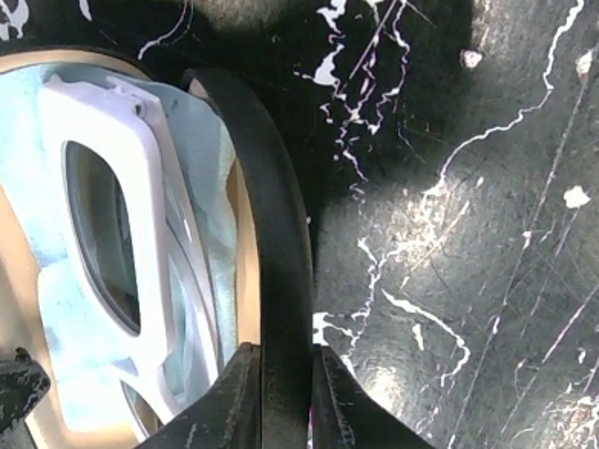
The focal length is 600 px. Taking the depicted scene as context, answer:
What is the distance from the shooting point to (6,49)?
5.06 inches

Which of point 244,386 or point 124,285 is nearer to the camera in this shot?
point 244,386

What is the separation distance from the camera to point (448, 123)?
0.162 meters

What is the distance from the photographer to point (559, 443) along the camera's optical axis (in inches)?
8.21

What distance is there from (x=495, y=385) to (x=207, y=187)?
0.127 meters

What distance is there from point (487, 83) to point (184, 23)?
0.262ft

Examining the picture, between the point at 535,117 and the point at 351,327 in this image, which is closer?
the point at 535,117

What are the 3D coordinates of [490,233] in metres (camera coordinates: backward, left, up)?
(-0.175, -0.056, -0.003)

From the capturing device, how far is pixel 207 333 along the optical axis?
0.143 m

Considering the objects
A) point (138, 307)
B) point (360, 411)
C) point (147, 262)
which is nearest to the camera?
point (360, 411)

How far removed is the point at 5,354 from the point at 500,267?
0.488ft

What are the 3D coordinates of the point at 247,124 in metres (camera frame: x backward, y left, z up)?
(-0.114, 0.010, 0.018)

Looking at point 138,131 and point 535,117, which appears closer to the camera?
point 138,131

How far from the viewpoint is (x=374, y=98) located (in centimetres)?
16.2

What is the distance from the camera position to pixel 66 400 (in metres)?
0.190

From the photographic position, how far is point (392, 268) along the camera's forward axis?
186mm

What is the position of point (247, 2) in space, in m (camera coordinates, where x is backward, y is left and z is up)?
(-0.156, 0.013, 0.056)

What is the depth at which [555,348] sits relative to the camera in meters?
0.190

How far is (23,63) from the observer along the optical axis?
131 mm

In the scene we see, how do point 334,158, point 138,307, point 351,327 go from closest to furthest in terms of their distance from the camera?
point 138,307
point 334,158
point 351,327

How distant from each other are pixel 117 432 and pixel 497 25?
17.1 cm

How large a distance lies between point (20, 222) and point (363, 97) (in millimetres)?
96

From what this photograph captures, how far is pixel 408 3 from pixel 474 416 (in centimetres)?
13.9
